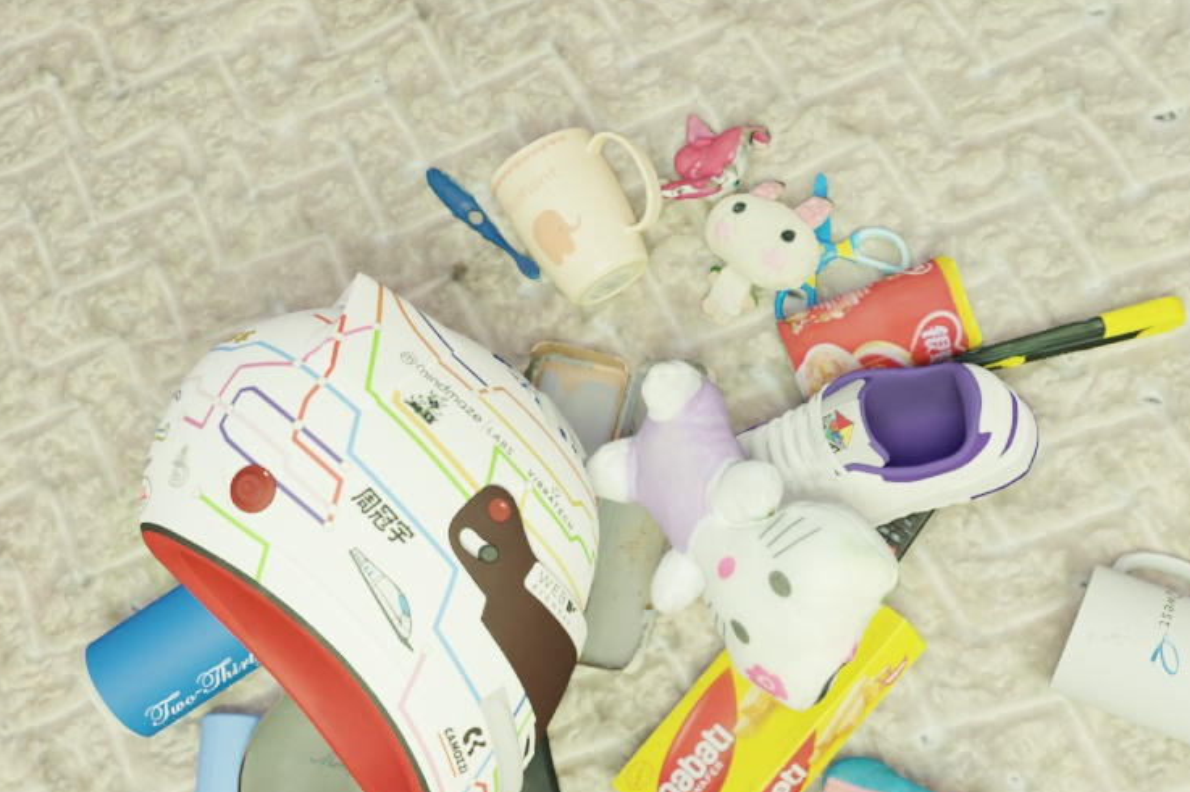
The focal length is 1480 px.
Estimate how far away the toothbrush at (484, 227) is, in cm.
109.9
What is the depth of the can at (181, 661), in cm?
103.5
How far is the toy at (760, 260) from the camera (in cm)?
102.0
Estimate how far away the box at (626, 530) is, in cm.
100.4
